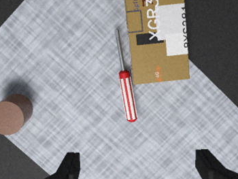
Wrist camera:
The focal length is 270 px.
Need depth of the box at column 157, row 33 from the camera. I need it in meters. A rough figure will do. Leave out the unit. 0.34
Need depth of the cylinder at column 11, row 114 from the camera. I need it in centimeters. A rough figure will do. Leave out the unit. 35
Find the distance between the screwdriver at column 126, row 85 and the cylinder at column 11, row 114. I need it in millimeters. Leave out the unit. 152
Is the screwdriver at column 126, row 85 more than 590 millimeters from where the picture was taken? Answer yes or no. No.
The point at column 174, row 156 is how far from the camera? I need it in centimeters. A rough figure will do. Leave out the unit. 41
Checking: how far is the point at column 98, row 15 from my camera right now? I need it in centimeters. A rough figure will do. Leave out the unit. 36
